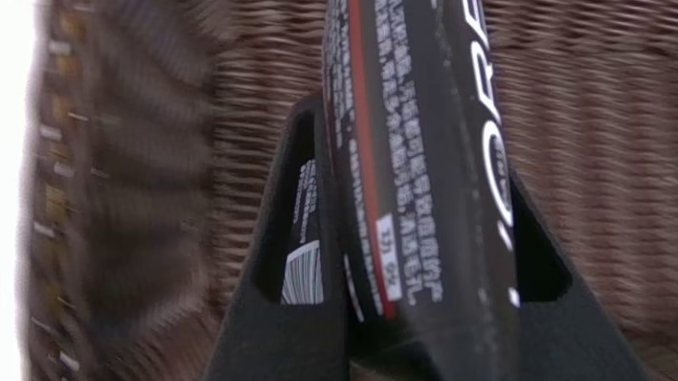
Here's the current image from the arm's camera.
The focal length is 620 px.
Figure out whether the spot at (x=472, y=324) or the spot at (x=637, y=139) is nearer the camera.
The spot at (x=472, y=324), it seems.
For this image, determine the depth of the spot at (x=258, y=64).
The depth is 26.2 centimeters.
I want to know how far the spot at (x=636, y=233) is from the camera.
That's 27.3 centimeters.
